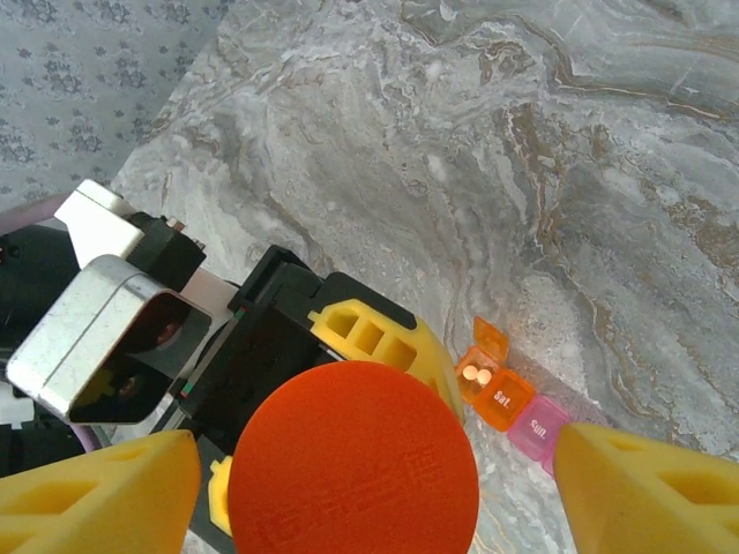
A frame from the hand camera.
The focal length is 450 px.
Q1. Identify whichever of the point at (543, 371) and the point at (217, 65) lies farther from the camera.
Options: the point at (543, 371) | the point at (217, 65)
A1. the point at (217, 65)

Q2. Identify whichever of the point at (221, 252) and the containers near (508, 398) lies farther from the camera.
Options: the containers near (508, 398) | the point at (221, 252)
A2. the point at (221, 252)

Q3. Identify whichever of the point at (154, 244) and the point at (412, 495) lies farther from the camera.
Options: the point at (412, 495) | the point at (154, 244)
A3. the point at (154, 244)

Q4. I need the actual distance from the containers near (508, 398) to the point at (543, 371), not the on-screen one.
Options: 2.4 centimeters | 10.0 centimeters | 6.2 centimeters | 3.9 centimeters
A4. 3.9 centimeters

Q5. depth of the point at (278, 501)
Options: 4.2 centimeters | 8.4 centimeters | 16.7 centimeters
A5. 8.4 centimeters

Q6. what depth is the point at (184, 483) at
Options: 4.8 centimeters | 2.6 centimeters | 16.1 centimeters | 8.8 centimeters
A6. 8.8 centimeters

